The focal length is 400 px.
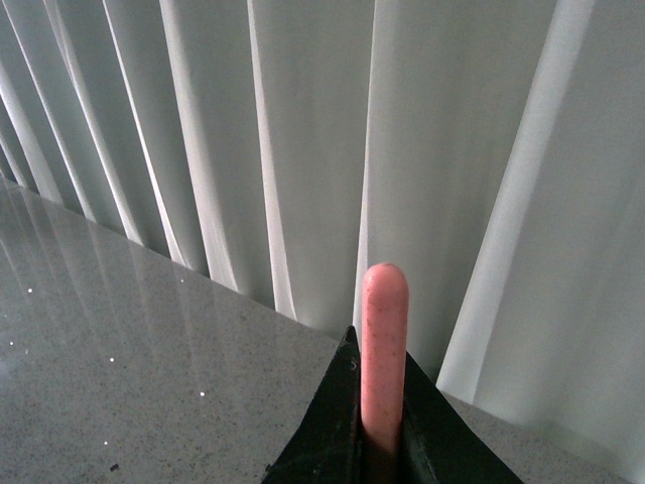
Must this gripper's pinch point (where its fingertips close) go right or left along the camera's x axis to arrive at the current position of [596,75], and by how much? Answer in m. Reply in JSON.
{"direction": "right", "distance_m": 0.165}

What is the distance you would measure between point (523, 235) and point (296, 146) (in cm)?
24.7

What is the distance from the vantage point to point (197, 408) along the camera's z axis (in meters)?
0.455

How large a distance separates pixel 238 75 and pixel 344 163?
0.541 ft

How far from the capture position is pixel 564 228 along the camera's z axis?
0.312 m

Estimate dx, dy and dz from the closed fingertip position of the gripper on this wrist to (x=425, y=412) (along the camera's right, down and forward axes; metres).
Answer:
(0.010, 0.006, -0.032)

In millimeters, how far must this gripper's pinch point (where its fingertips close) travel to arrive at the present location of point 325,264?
424

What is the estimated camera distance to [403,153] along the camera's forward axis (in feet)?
1.190

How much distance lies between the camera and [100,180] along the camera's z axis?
0.825 meters

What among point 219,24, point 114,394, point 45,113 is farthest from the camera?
point 45,113

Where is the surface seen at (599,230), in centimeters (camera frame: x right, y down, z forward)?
(21.6, -1.3, 31.1)

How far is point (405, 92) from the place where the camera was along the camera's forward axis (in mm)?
334

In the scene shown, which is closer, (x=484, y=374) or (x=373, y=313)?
(x=373, y=313)

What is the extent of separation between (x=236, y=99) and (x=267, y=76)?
3.66 inches

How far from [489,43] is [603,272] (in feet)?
0.696

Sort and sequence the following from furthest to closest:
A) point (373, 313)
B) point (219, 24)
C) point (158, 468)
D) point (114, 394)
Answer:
point (114, 394) > point (219, 24) > point (158, 468) > point (373, 313)

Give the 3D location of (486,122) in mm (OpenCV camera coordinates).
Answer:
(144, -110, 352)

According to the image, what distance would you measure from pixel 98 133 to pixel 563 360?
751 mm

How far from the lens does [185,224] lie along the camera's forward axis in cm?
66.5

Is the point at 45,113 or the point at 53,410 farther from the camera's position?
the point at 45,113

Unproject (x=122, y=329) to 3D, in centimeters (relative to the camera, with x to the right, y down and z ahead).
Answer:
(-29.3, 12.0, 58.2)

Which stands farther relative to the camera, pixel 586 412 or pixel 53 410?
pixel 53 410

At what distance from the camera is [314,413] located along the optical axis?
0.068m

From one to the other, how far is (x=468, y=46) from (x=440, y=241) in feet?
0.615

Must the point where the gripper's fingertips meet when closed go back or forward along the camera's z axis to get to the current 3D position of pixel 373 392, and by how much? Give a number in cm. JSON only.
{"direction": "back", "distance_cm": 2.9}

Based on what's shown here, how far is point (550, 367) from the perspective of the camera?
39.3 cm

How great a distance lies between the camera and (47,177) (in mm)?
984
